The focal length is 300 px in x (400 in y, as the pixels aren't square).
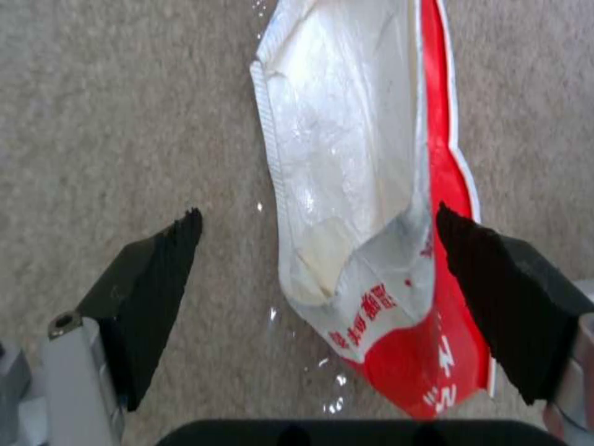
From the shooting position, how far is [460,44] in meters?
0.175

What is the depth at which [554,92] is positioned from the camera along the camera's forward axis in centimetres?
19.2

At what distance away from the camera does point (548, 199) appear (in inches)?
7.50

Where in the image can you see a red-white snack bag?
(365,155)

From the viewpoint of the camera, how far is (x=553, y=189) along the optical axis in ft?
0.629

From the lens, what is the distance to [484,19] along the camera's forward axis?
0.589ft

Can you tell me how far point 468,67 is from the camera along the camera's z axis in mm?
177

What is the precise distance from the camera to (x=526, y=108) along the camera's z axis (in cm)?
18.7

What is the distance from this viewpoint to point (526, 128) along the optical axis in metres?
0.187

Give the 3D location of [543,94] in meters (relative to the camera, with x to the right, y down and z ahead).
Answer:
(0.156, -0.062, 0.190)
